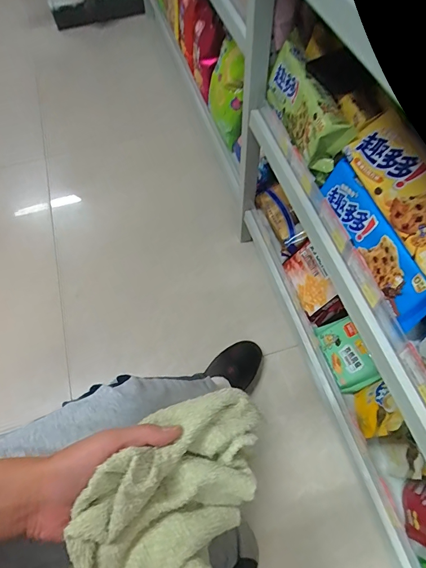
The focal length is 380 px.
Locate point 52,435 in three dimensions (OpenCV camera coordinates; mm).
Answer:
(-145, 137, 338)

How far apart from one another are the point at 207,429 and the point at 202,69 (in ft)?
3.197

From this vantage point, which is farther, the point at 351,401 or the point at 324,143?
the point at 351,401

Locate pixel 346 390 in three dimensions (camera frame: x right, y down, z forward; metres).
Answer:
(0.232, 0.184, 0.652)

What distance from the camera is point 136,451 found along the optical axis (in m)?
0.262

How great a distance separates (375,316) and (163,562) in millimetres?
328

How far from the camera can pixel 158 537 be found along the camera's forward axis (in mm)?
279

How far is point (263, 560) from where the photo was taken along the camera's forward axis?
2.204ft

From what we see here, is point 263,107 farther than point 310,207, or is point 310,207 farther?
point 263,107

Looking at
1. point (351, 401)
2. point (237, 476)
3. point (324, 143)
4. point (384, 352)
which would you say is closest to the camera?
point (237, 476)

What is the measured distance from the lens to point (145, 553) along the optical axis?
27.5cm

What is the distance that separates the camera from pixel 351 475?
2.321 ft

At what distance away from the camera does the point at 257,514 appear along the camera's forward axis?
0.705 metres

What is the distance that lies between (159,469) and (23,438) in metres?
0.147

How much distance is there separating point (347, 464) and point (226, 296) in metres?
0.428

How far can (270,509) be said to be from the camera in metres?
0.706

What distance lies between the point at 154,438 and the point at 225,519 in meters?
0.098

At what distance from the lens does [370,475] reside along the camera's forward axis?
0.586 m

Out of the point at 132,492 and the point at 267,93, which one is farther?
the point at 267,93

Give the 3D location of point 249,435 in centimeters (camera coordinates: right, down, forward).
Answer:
(3.1, 12.8, 31.9)

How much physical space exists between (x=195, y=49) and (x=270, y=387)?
35.27 inches

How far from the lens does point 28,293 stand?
109.2 centimetres

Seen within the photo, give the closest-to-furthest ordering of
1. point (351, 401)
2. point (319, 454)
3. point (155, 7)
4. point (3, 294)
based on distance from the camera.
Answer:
point (351, 401), point (319, 454), point (3, 294), point (155, 7)
